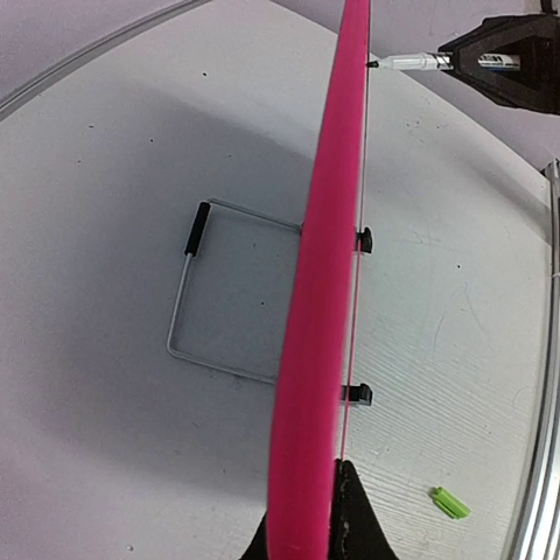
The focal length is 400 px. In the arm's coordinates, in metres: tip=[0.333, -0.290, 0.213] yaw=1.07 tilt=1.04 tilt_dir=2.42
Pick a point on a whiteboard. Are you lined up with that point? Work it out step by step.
Whiteboard: at (235, 298)
Going straight down, the gripper lands at: (227, 483)
Offset right in the picture ~ -0.007 m (measured in the arm's xy plane; from this camera angle, the point appears right of the landing spot)
Offset up in the picture ~ 0.152 m
Picture right, in the arm's axes = (cos(yaw), sin(yaw)) = (cos(1.07), sin(1.07)) = (0.480, 0.877)
Picture up, in the arm's axes = (-sin(yaw), cos(yaw)) = (-0.877, 0.480)
Move = offset right * picture right + offset up * picture up = -0.007 * (0.480, 0.877) + 0.152 * (-0.877, 0.480) = (-0.137, 0.067) m
Goal = tip + move = (0.333, -0.290) + (-0.137, 0.067) = (0.196, -0.223) m
Length of the move = sqrt((-0.137)**2 + 0.067**2) = 0.153 m
Lined up (within 0.02 m)? 0.153 >= 0.02, so no
